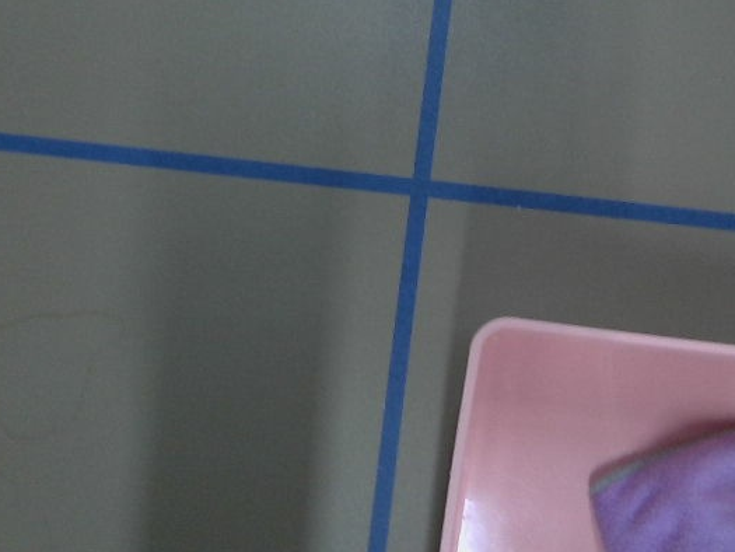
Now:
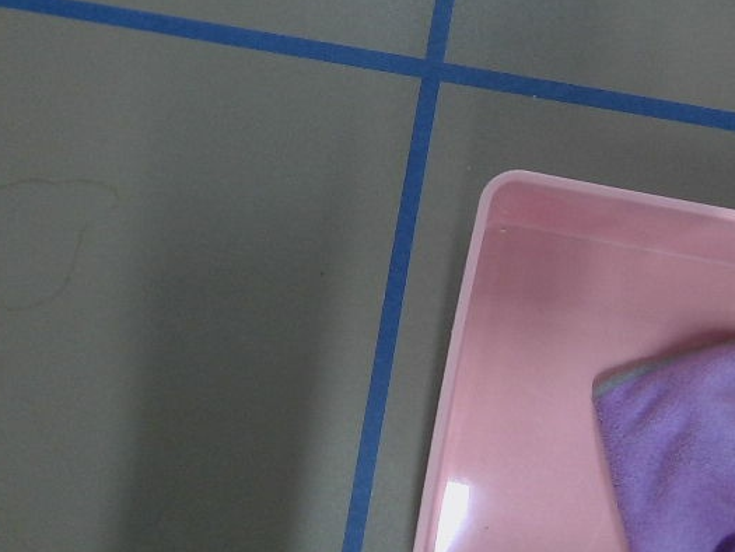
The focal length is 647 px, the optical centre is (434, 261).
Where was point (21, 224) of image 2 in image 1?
[33, 358]
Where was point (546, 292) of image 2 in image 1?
[540, 395]
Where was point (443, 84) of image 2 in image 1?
[431, 201]
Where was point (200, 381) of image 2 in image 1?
[213, 499]
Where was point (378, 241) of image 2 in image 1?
[377, 355]
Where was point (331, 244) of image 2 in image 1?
[331, 360]
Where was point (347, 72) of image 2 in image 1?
[339, 194]
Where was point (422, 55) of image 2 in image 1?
[409, 174]
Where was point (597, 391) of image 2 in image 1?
[593, 489]
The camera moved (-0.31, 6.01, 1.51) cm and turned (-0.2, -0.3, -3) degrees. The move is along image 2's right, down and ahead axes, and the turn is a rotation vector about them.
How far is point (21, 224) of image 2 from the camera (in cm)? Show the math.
Match in image 1: (33, 358)
Lens distortion: small
Corrected for the turn = (33, 358) rotated by (0.2, 0.3, 3) degrees = (33, 334)
Parallax in y = 334 - 224 = 110 px
Pixels from centre = 334 - 261 = 73 px
Depth = (focal length × move down - pixels from centre × move ahead) / parallax = (647 × 6.01 - 73 × 1.51) / 110 = (3888.47 - 110.23) / 110 = 3778.24 / 110 = 34.3 cm
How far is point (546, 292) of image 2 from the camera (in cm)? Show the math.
Match in image 1: (540, 395)
Lens distortion: small
Corrected for the turn = (540, 395) rotated by (0.2, 0.3, 3) degrees = (536, 398)
Parallax in y = 398 - 292 = 106 px
Pixels from centre = 398 - 261 = 137 px
Depth = (focal length × move down - pixels from centre × move ahead) / parallax = (647 × 6.01 - 137 × 1.51) / 106 = (3888.47 - 206.87) / 106 = 3681.6 / 106 = 34.7 cm
